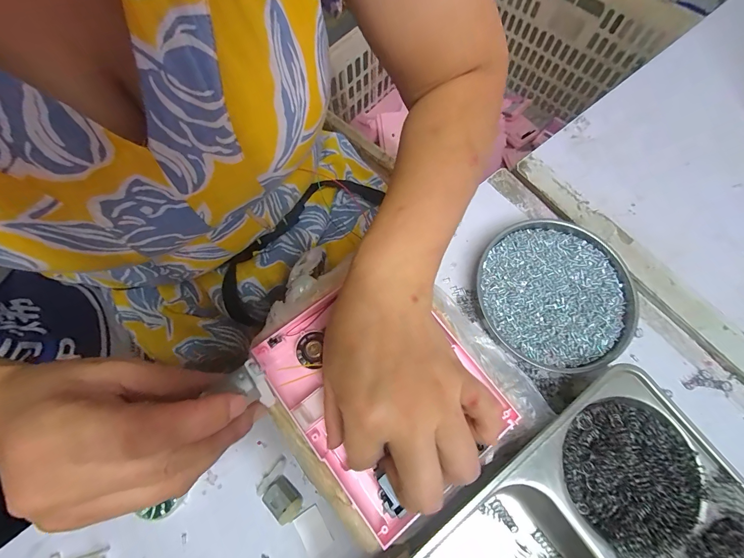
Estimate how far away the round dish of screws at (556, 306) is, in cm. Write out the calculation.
Endpoints: (476, 297), (637, 297)
True size ≈ 14.6 cm
Size in pixels = 637 − 476 = 161 px
Focal length ≈ 330 px
Distance from the camera = focal length × true size ÷ size in pixels = 330 × 14.6 ÷ 161 = 29.9 cm
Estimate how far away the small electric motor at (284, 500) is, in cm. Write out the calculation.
Endpoints: (269, 484), (296, 516)
True size ≈ 3.2 cm
Size in pixels = √((296 − 269)² + (516 − 484)²) = 42 px
Distance from the camera = focal length × true size ÷ size in pixels = 330 × 3.2 ÷ 42 = 25.1 cm
